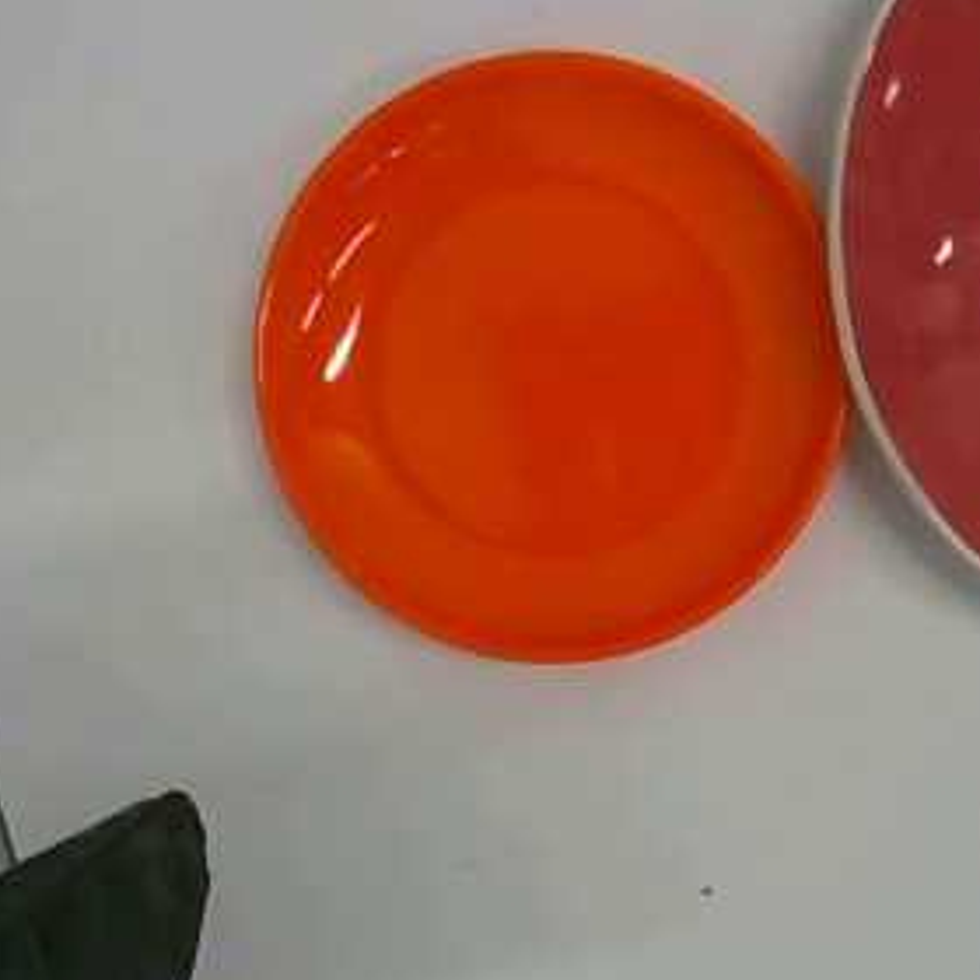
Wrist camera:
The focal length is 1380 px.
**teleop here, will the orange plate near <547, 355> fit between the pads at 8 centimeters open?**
No

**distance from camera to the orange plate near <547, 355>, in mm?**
~352 millimeters

